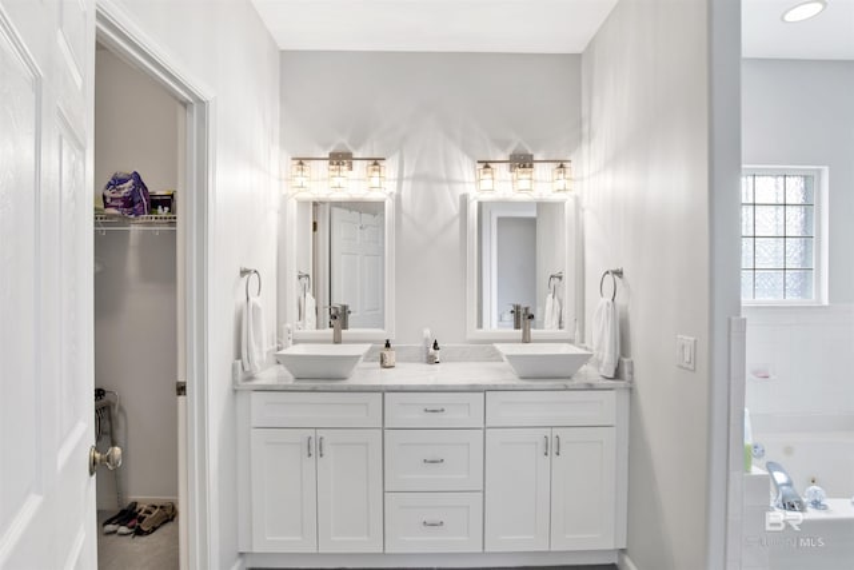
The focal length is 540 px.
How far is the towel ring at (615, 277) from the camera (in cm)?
265.2
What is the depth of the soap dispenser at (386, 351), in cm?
296.7
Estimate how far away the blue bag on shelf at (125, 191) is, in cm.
288.7
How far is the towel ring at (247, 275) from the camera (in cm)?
259.8
